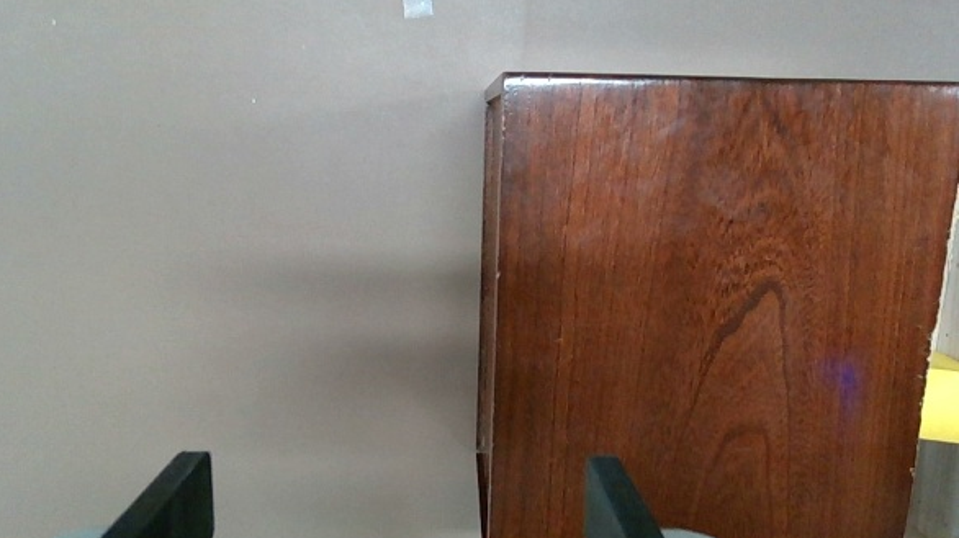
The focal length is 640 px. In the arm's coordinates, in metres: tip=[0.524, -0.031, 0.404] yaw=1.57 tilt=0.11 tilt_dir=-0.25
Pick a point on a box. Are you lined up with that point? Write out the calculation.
Box: at (714, 321)
Where the gripper would land: (440, 212)
Offset right in the image ≈ 0.162 m
Offset up in the image ≈ -0.033 m
Image right, in the arm's axes = (cos(yaw), sin(yaw)) = (cos(1.57), sin(1.57)) = (0.001, 1.000)
Image up, in the arm's axes = (-sin(yaw), cos(yaw)) = (-1.000, 0.001)
Move = offset right × image right + offset up × image up = 0.162 × (0.001, 1.000) + (-0.033) × (-1.000, 0.001) = (0.033, 0.162) m
Goal = tip + move = (0.524, -0.031) + (0.033, 0.162) = (0.557, 0.131) m
Length of the move = √(0.033² + 0.162²) = 0.165 m
Lined up (within 0.02 m)? 0.165 ≥ 0.02, so no
